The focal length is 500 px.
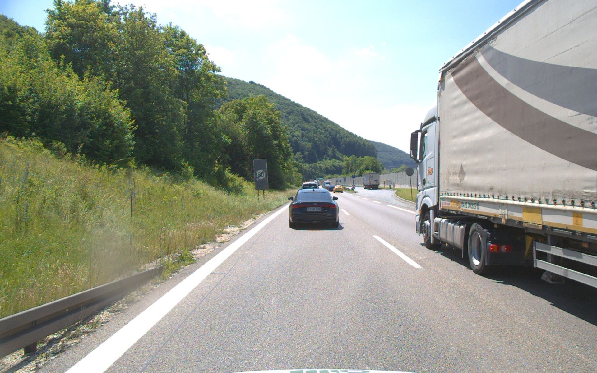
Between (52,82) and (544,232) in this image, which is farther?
(52,82)

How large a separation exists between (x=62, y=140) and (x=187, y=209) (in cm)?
757

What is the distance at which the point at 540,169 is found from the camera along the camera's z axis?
6.73 meters

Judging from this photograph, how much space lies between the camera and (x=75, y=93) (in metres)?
26.5

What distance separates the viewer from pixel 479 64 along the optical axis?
8894 millimetres

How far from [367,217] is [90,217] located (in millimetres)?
14789

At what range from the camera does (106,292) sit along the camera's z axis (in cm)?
639

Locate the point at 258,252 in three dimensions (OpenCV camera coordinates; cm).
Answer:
(-105, 154, 1179)

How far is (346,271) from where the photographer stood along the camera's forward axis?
916 cm

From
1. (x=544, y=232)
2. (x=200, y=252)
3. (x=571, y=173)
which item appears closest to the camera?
(x=571, y=173)

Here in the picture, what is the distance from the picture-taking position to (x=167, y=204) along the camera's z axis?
23464 mm

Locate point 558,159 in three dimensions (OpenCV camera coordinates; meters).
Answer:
(3.20, -0.28, 6.30)

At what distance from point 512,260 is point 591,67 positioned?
3.40 metres

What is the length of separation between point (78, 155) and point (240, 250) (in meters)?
17.5

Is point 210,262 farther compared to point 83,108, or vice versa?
point 83,108

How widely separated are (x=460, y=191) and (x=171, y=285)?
18.9 ft

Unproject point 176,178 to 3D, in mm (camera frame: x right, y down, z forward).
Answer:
(-8332, -279, 32884)

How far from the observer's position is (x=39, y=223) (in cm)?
1179

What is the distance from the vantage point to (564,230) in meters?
6.21

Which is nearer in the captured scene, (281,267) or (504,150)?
(504,150)

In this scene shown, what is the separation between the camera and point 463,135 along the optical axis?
32.0ft

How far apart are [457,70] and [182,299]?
269 inches

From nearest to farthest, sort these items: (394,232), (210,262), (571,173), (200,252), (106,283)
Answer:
1. (571,173)
2. (106,283)
3. (210,262)
4. (200,252)
5. (394,232)
